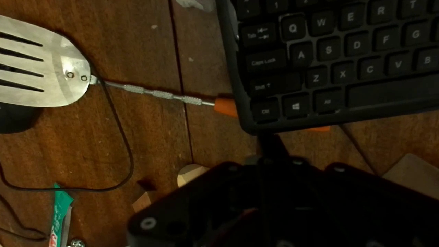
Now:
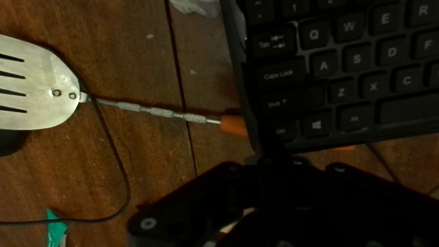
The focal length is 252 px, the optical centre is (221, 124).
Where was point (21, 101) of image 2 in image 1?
[39, 81]
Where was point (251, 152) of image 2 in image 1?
[242, 132]
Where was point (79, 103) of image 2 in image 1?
[89, 84]
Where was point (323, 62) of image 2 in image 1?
[301, 52]
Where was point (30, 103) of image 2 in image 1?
[46, 83]
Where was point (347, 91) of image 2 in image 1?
[320, 77]
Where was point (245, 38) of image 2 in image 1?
[237, 30]
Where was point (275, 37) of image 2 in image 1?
[261, 30]
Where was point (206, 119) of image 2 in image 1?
[202, 101]
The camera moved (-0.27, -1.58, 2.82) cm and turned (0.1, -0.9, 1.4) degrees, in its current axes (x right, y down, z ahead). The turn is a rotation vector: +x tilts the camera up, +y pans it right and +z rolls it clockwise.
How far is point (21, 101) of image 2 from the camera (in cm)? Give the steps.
Same point in image 1: (39, 81)
Lens distortion: small
Corrected for the turn = (39, 81) rotated by (-0.1, 0.9, -1.4) degrees = (44, 86)
Shift in x = 44 − 21 = 23 px
Pixels from centre = 44 − 221 = -177 px
Depth = (focal length × move right − pixels from centre × move ahead) ÷ shift = (252 × (-0.27) − (-177) × 2.82) ÷ 23 = (-68.04 − (-499.14)) ÷ 23 = 431.1 ÷ 23 = 18.7 cm
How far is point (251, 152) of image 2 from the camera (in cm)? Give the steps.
Same point in image 1: (242, 132)
Lens distortion: small
Corrected for the turn = (242, 132) rotated by (-0.1, 0.9, -1.4) degrees = (246, 132)
Shift in y = 132 − 152 = -20 px
Pixels from centre = 132 − 124 = 8 px
Depth = (focal length × move down − pixels from centre × move ahead) ÷ shift = (252 × (-1.58) − 8 × 2.82) ÷ (-20) = (-398.16 − 22.56) ÷ (-20) = -420.72 ÷ (-20) = 21.0 cm
